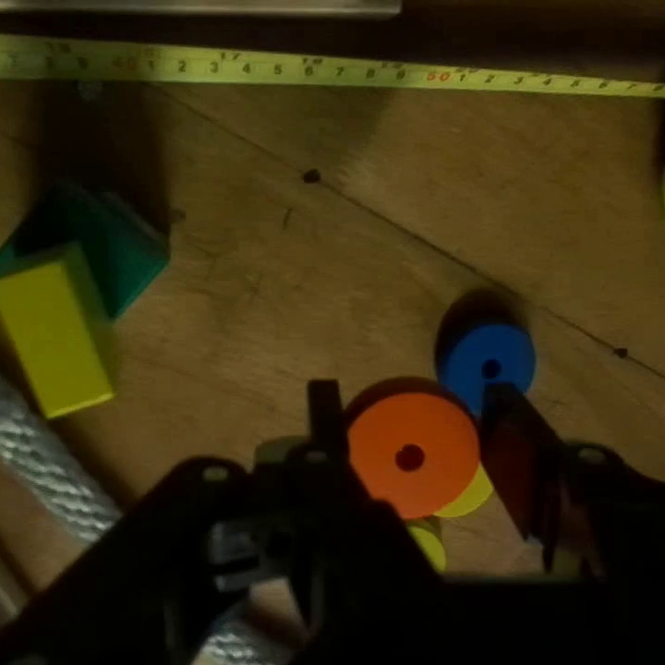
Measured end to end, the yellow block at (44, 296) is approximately 37 mm.
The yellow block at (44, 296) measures 22 mm across.
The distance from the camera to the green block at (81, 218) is 179 mm.
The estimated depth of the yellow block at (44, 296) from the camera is 154 mm.
